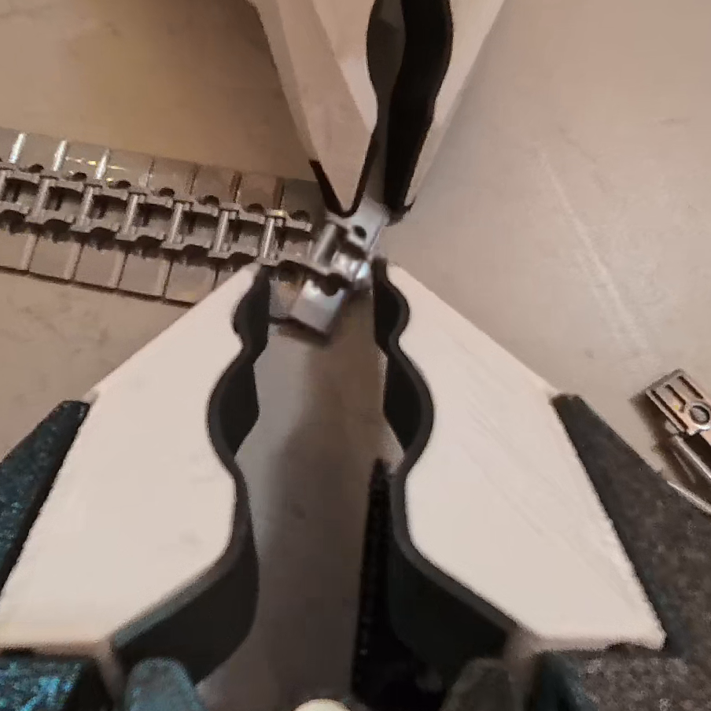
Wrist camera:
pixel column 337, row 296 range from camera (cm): 16
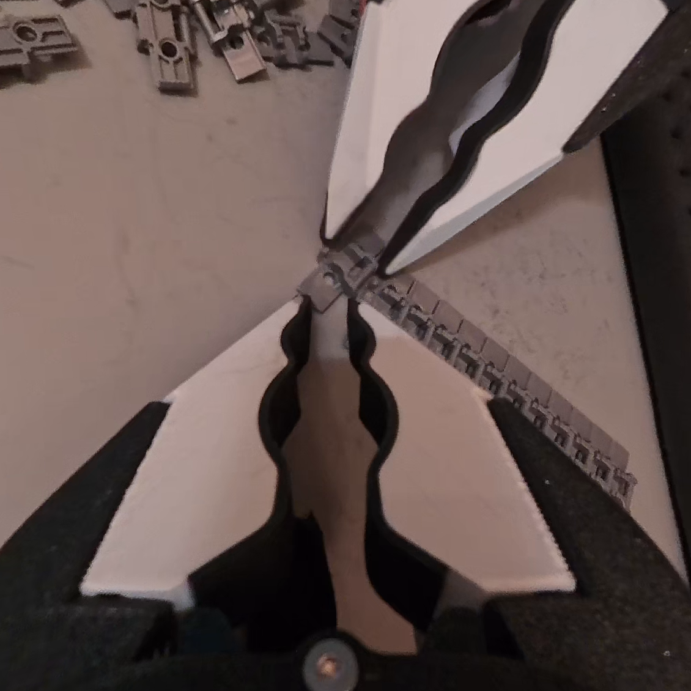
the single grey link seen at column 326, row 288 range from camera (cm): 17
